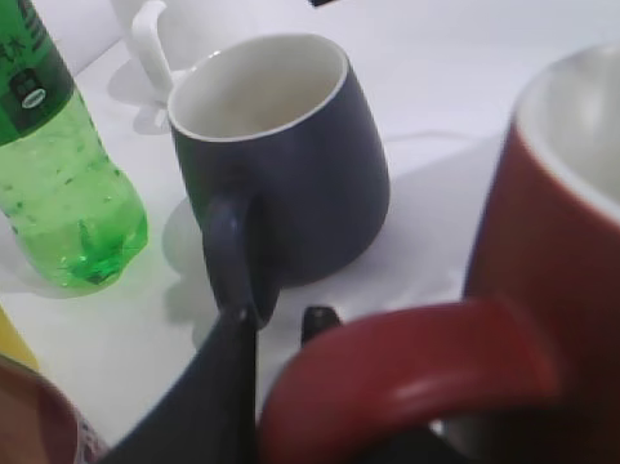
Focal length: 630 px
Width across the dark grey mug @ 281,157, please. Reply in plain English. 8.4 cm, roughly.
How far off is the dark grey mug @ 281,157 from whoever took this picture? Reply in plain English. About 23.5 cm from the camera.
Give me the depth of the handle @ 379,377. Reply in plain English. Looks like 6.6 cm.
